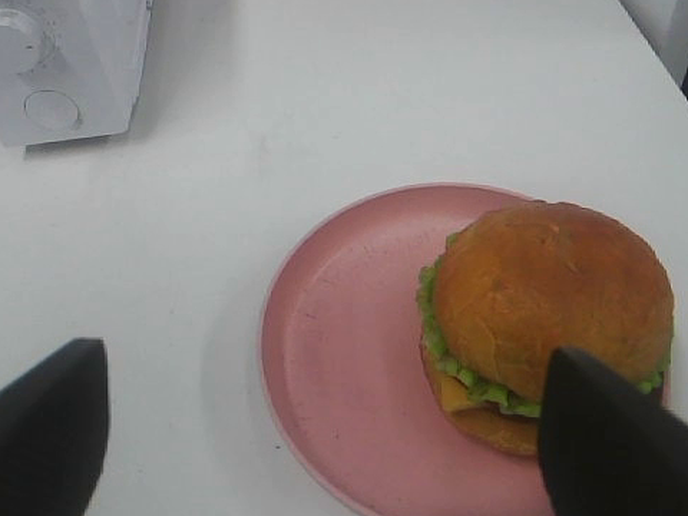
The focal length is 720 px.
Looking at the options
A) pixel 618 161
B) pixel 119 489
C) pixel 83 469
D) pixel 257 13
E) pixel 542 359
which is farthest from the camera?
pixel 257 13

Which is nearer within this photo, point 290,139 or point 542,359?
point 542,359

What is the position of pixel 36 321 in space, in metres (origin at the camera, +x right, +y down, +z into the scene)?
(-0.187, 0.038, 0.438)

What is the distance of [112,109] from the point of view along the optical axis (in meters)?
0.501

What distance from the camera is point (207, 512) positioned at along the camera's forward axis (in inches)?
14.09

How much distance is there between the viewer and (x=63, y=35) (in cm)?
45.1

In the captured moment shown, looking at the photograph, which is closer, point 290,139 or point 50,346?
point 50,346

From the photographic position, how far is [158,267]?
0.454m

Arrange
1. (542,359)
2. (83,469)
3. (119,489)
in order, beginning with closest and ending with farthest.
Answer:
1. (83,469)
2. (542,359)
3. (119,489)

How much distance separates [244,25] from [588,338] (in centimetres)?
43.1

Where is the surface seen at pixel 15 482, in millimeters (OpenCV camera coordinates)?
(-39, 27, 88)

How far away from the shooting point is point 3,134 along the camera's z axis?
50.9 centimetres

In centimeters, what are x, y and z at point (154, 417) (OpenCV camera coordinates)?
(-10.2, 8.5, 39.1)

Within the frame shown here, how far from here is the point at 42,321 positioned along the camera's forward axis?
0.438 metres

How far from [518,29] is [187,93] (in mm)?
271

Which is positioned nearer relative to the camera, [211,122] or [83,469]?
[83,469]

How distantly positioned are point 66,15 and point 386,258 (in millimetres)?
251

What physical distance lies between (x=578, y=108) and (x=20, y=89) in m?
0.387

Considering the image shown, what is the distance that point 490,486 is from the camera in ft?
1.133

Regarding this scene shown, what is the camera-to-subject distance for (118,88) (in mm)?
494

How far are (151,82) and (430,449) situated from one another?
1.233 feet

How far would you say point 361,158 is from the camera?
0.497 meters

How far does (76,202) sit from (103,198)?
0.020 meters
